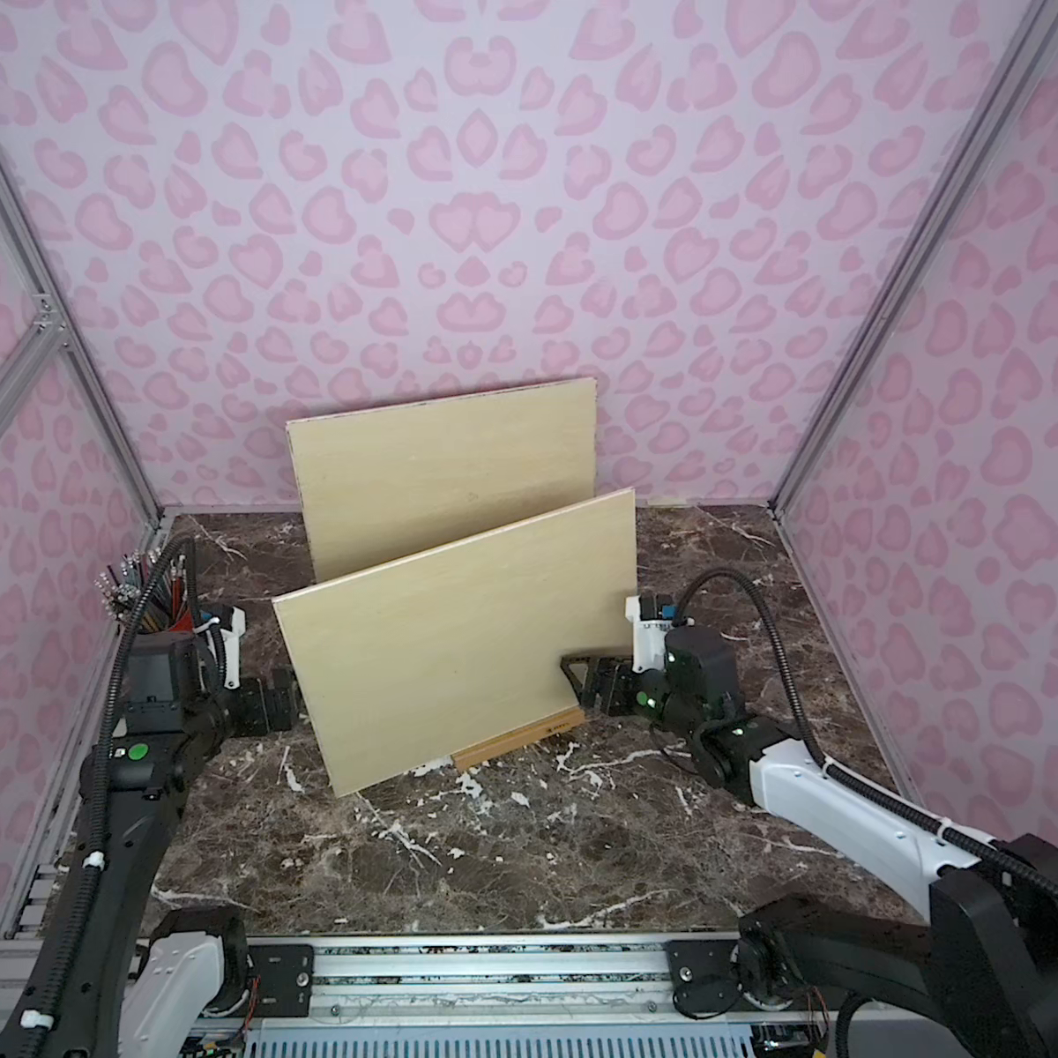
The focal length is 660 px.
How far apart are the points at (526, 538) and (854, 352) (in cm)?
65.9
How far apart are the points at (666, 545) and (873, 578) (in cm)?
31.5
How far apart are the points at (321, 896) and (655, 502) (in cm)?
89.9
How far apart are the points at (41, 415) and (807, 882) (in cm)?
120.6
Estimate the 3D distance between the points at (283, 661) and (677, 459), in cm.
77.9
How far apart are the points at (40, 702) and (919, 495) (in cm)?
129.5
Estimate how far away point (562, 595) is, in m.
0.822
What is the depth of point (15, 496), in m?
0.898
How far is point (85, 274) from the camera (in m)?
0.931
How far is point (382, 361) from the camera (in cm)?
104.7
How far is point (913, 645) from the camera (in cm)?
95.6
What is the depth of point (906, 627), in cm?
97.0
